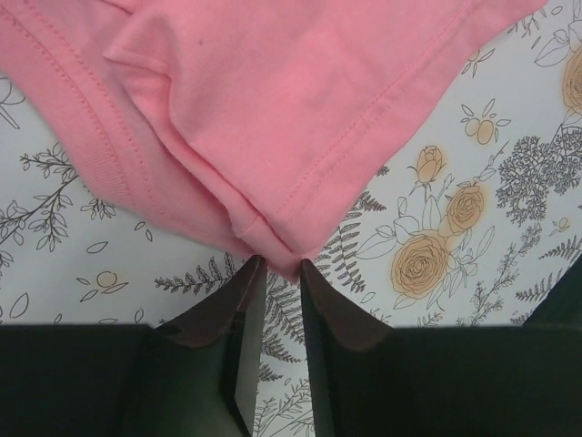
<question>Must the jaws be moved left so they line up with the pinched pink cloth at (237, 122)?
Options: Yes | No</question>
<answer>Yes</answer>
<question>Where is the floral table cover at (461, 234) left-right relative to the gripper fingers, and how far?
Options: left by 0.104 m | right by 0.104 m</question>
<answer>right by 0.104 m</answer>
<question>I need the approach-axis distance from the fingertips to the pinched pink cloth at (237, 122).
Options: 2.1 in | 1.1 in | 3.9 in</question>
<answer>1.1 in</answer>
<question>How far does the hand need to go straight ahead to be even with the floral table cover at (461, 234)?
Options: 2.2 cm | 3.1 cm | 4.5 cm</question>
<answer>4.5 cm</answer>
